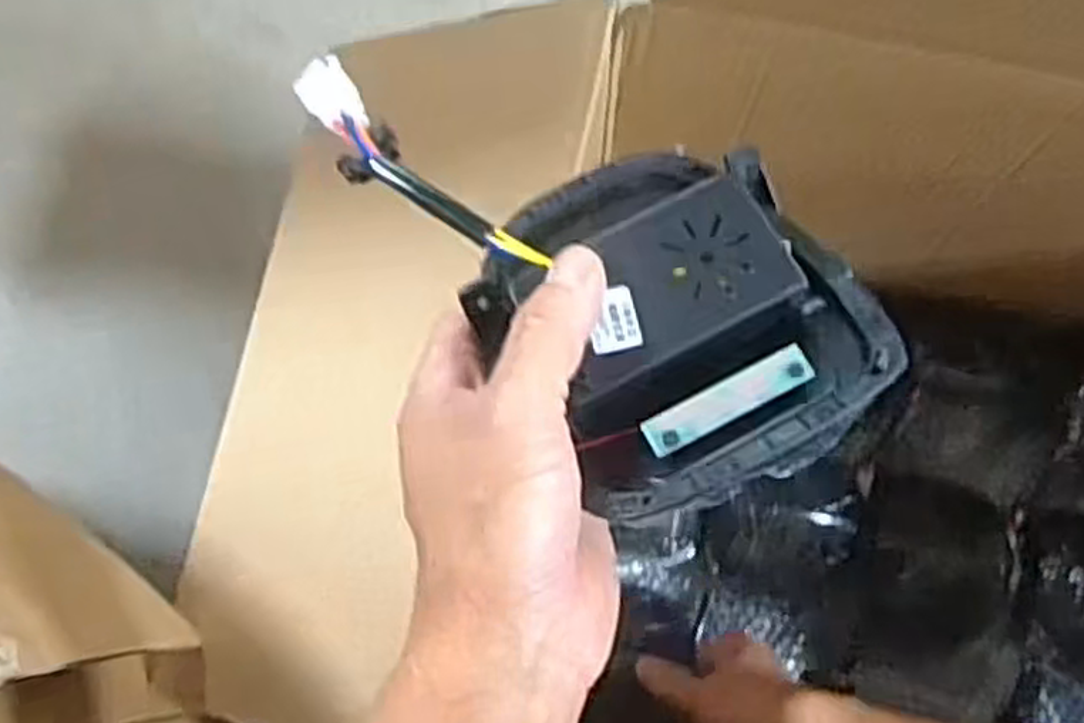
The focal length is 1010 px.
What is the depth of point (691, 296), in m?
0.311
